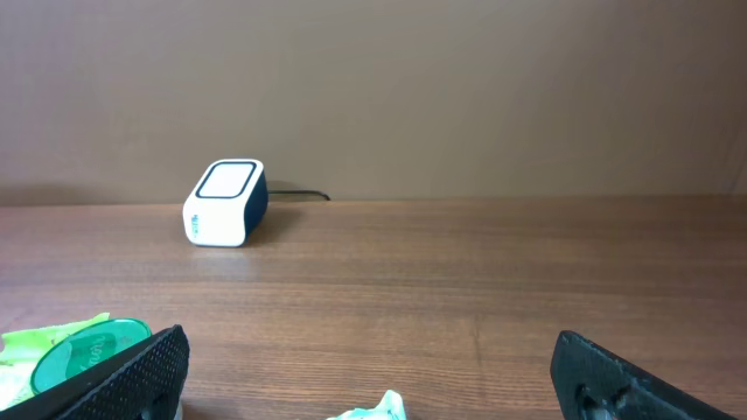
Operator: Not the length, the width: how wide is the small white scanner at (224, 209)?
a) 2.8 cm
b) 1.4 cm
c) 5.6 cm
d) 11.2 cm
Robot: d
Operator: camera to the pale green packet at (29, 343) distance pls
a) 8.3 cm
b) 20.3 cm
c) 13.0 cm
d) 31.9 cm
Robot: d
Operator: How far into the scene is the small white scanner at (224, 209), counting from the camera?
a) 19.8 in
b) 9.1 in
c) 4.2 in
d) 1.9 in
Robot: a
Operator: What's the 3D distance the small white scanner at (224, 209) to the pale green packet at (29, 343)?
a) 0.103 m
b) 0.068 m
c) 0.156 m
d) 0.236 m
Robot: d
